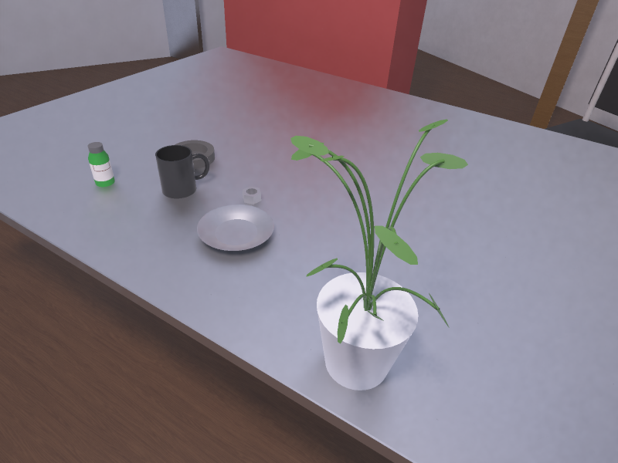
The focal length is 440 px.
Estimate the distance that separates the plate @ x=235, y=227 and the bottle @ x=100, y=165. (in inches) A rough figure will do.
Approximately 14 inches
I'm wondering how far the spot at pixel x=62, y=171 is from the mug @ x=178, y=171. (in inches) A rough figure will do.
Approximately 13 inches
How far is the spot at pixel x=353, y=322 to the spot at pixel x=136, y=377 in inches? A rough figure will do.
Approximately 45 inches
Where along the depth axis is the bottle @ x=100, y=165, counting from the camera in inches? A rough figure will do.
Approximately 38 inches
